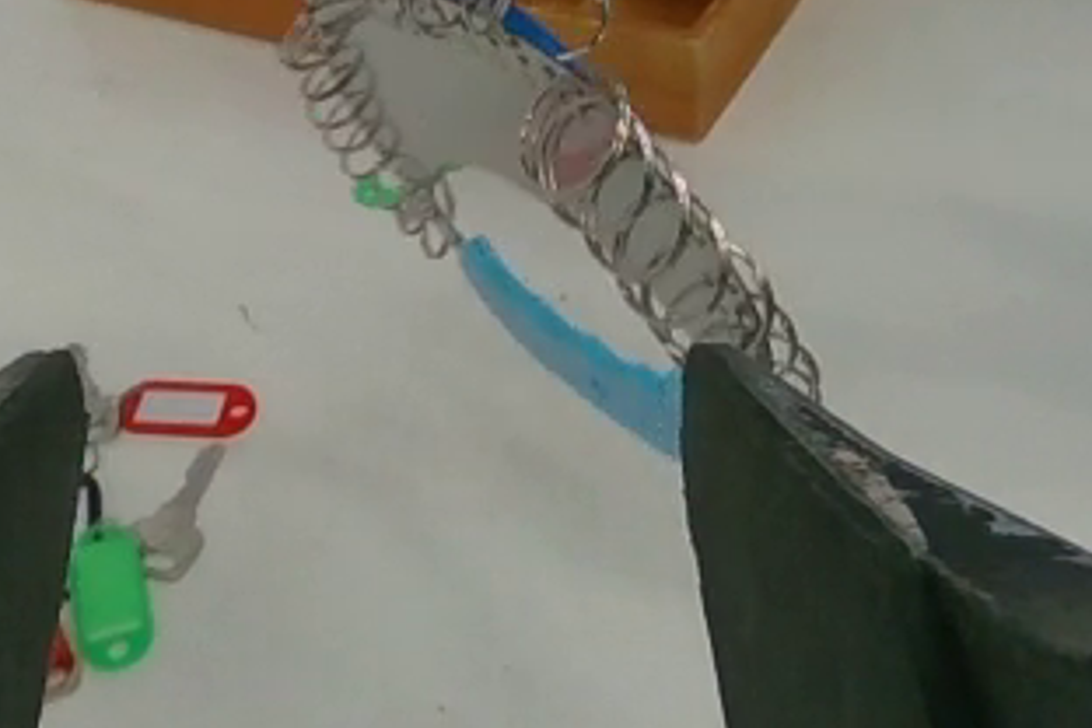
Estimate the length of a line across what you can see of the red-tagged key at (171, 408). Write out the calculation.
Physical span: about 4.7 cm
Opposite edges: (120, 405), (252, 413)
Span in pixels = sqrt((252 - 120)^2 + (413 - 405)^2) = 132 px
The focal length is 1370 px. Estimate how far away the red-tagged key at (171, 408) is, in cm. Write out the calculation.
Depth = focal length * physical span / span in pixels = 1370 * 4.7 / 132 = 48.8 cm
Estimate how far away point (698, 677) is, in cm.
36.0
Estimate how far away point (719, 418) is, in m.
0.13
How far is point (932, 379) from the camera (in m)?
0.43
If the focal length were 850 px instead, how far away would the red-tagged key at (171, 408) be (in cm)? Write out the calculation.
Depth = focal length * physical span / span in pixels = 850 * 4.7 / 132 = 30.3 cm
